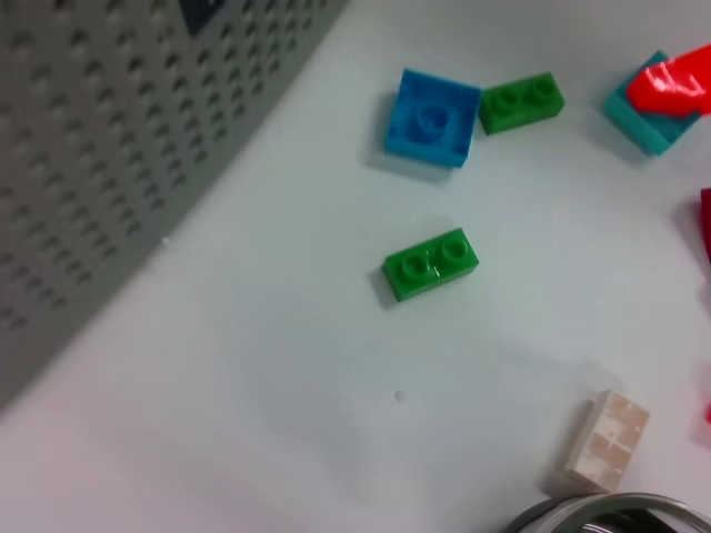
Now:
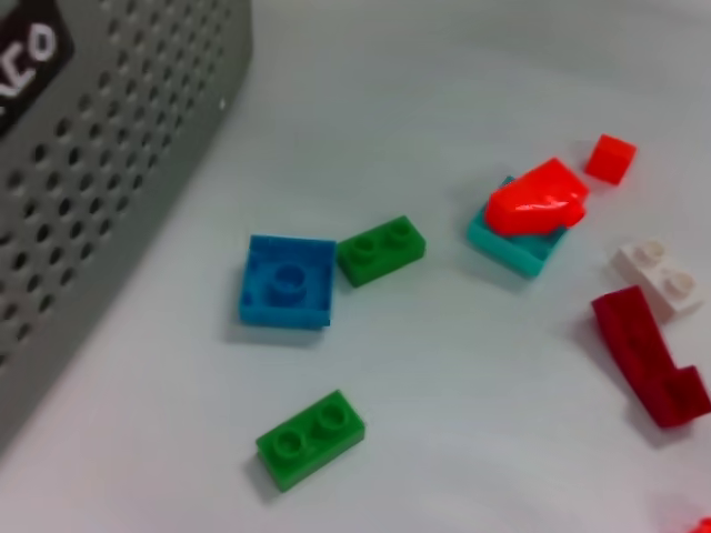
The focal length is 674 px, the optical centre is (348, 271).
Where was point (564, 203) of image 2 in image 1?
[705, 92]
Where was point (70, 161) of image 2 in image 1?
out of view
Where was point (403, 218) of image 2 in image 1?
[549, 76]
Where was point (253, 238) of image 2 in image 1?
[406, 72]
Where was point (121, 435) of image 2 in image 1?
[275, 229]
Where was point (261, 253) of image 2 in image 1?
[411, 89]
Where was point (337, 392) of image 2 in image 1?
[459, 230]
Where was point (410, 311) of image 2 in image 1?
[534, 167]
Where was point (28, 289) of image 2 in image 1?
[230, 99]
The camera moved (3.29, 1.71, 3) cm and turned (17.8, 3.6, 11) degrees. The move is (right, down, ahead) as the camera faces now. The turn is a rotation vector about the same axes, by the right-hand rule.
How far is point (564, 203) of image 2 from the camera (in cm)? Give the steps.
In image 1: (705, 92)
Lens distortion: small
With the camera's turn undone = (705, 92) rotated by (-17.8, -3.6, -11) degrees = (620, 251)
Shift in x = 620 - 564 = 56 px
Pixels from centre = 620 - 348 = 272 px
Depth = (focal length * move right - pixels from centre * move ahead) / shift = (674 * 3.29 - 272 * 3) / 56 = (2217.46 - 816) / 56 = 1401.46 / 56 = 25.0 cm
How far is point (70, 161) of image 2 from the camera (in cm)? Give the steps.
In image 1: out of view, so can't triangulate
Depth ~ 18.4 cm
